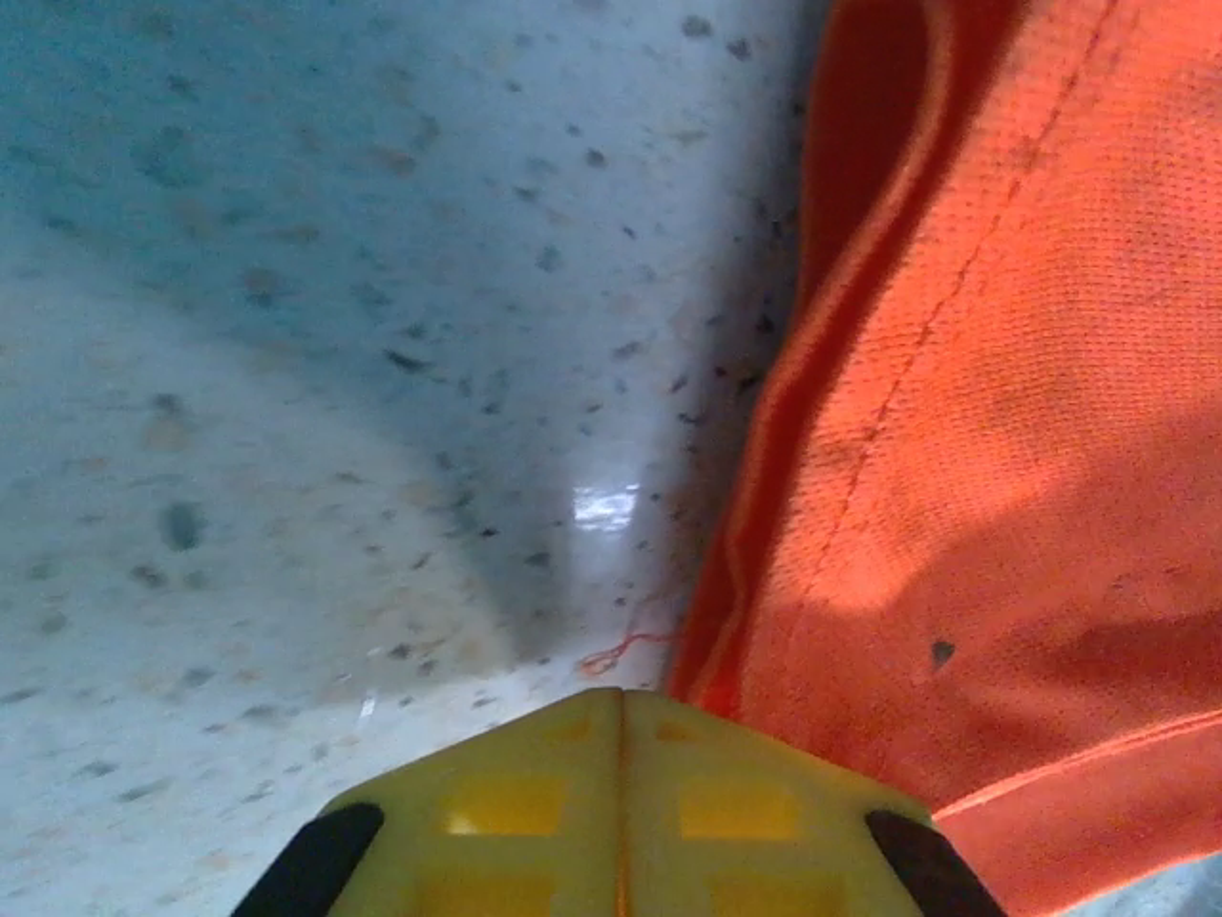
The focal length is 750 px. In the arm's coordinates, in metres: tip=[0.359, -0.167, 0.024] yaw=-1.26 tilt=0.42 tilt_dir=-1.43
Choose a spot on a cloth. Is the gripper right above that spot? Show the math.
Cloth: at (961, 587)
Where the gripper would land: (588, 668)
Gap right in the picture ≈ 0.061 m
Gap up in the picture ≈ -0.001 m
Picture right, in the arm's axes = (cos(yaw), sin(yaw)) = (cos(-1.26), sin(-1.26)) = (0.306, -0.952)
Picture up, in the arm's axes = (-sin(yaw), cos(yaw)) = (0.952, 0.306)
Move = gap right · picture right + gap up · picture up = 0.061 · (0.306, -0.952) + (-0.001) · (0.952, 0.306) = (0.018, -0.058) m
Goal = tip + move = (0.359, -0.167) + (0.018, -0.058) = (0.377, -0.225) m
Length of the move = √(0.018² + (-0.058)²) = 0.061 m
Lined up (within 0.02 m)? 0.061 ≥ 0.02, so no
